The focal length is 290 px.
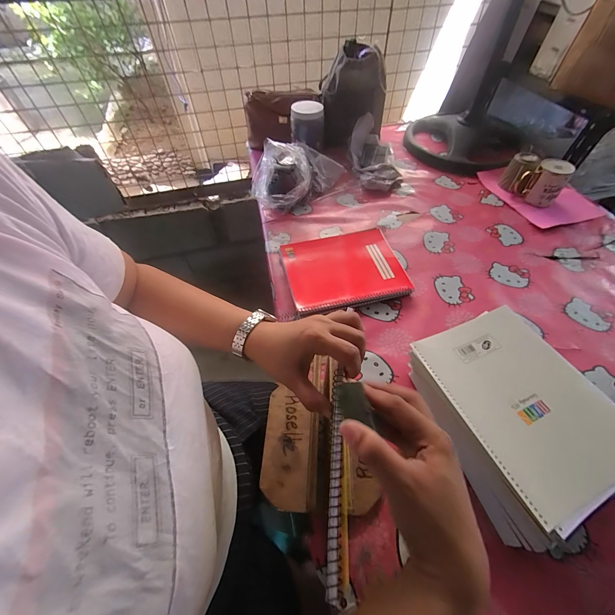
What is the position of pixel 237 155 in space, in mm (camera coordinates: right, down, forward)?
(-264, -576, 1115)

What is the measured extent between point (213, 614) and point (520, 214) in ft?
3.29

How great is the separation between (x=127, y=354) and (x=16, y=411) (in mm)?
72

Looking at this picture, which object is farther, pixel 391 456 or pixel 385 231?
pixel 385 231

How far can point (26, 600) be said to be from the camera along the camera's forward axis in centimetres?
12.5

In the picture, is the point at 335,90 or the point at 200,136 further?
the point at 200,136

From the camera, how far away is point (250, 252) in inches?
51.83

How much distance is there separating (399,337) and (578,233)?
58.0 centimetres

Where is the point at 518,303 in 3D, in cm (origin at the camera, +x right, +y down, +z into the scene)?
(44.1, -0.7, 59.8)

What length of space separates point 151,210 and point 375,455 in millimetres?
1254

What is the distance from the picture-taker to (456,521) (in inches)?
7.40

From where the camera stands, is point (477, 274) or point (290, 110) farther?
point (290, 110)

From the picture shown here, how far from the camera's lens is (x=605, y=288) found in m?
0.61

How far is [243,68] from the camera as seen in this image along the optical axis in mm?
916

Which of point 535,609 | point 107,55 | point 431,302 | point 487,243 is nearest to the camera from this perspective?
point 535,609

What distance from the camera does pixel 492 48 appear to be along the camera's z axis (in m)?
0.99

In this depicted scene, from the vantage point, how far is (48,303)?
7.64 inches

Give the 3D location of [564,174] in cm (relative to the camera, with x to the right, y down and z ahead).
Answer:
(65.2, -33.5, 73.1)

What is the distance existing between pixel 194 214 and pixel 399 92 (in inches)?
35.91

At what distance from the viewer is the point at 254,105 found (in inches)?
36.05

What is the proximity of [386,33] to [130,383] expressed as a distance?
1.24 m

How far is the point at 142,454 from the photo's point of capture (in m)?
0.20

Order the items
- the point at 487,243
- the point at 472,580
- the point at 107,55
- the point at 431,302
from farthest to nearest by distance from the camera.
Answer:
the point at 107,55 → the point at 487,243 → the point at 431,302 → the point at 472,580
